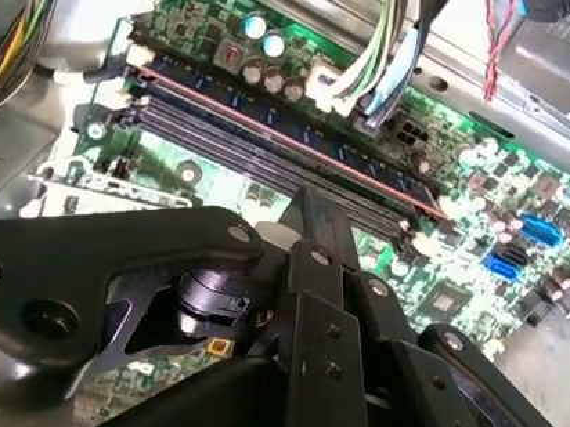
measured depth of the spot at pixel column 61, row 242 = 8.3 centimeters
the spot at pixel column 440, row 416–the spot at pixel column 350, row 206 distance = 17.6 centimeters
d(the spot at pixel column 252, row 270, the spot at pixel column 64, row 253) = 4.4 centimeters
the spot at pixel column 350, row 206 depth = 25.2 centimeters
straight-line distance the spot at pixel column 404, row 386 to the spot at pixel column 61, row 242 = 5.9 centimeters
